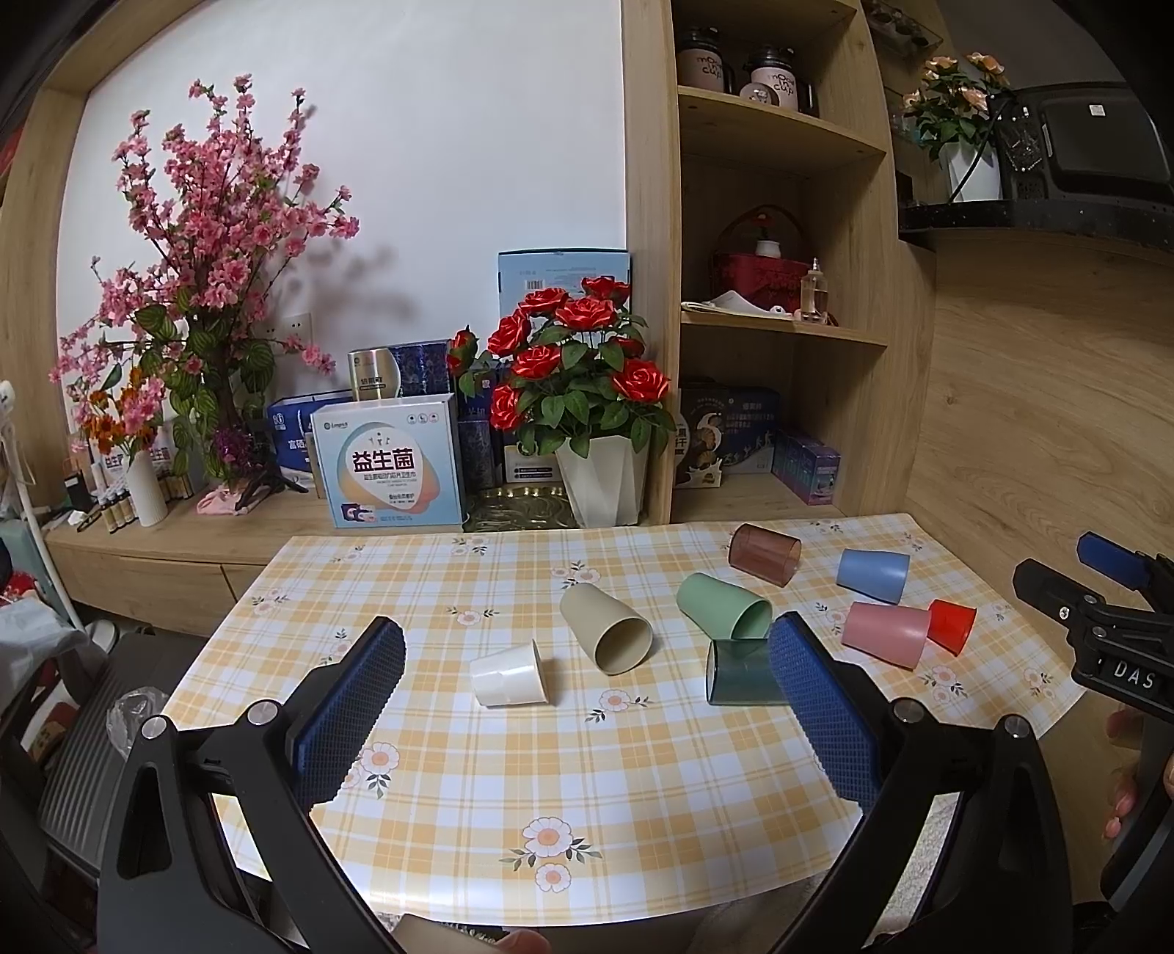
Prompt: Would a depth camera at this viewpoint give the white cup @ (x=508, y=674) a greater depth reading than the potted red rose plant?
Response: no

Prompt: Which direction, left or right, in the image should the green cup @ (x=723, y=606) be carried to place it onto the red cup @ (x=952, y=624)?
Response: right

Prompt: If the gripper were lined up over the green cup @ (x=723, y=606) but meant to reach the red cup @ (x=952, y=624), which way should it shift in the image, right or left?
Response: right

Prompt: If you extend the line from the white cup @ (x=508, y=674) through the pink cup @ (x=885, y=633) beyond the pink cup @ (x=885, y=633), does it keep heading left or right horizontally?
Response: right

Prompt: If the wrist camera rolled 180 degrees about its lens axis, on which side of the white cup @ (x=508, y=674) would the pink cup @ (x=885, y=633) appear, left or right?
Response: left

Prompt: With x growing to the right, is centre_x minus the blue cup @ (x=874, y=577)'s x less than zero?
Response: yes

